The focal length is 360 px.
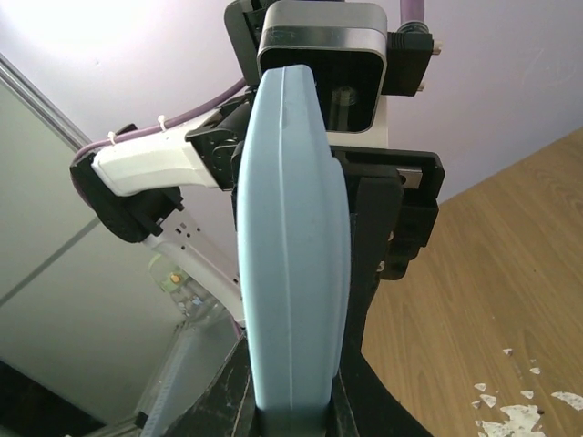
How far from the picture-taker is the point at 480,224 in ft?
1.920

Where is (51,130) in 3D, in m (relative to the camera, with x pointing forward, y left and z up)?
(0.732, 0.501, 0.185)

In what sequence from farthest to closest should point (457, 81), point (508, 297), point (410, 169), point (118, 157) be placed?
point (457, 81)
point (508, 297)
point (118, 157)
point (410, 169)

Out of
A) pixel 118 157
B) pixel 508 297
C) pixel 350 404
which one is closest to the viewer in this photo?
pixel 350 404

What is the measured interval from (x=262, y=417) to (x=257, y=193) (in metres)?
0.045

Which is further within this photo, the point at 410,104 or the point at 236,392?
the point at 410,104

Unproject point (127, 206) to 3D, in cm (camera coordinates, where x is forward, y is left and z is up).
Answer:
(42.9, 19.9, 1.7)

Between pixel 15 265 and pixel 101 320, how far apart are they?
280 mm

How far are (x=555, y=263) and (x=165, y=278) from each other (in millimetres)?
809

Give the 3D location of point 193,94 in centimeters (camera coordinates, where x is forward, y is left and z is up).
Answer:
(69.0, 19.3, 24.4)

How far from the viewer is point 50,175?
2.764 feet

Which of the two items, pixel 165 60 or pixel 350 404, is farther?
pixel 165 60

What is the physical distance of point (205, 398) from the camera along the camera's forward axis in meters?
0.058

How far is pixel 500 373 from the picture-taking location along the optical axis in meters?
0.394

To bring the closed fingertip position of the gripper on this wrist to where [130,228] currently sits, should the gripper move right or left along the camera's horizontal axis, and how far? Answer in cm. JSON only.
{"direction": "left", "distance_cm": 20.0}

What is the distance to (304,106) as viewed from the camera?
0.071 m

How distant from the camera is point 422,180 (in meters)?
0.164

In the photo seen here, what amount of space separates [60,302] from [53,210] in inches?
12.89

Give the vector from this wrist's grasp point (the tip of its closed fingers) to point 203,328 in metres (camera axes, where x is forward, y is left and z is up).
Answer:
(0.856, 0.239, -0.257)

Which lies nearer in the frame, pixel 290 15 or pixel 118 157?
pixel 290 15

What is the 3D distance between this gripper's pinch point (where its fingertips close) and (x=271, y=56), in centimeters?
8.7

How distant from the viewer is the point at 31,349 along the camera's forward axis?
1171 mm

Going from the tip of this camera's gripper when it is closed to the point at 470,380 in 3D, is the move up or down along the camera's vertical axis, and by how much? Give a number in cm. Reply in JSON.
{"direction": "down", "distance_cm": 15.3}

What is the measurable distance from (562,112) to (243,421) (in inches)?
31.21

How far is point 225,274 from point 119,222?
15.4 cm

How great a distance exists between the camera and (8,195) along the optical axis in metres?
0.876

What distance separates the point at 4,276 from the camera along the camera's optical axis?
100.9 cm
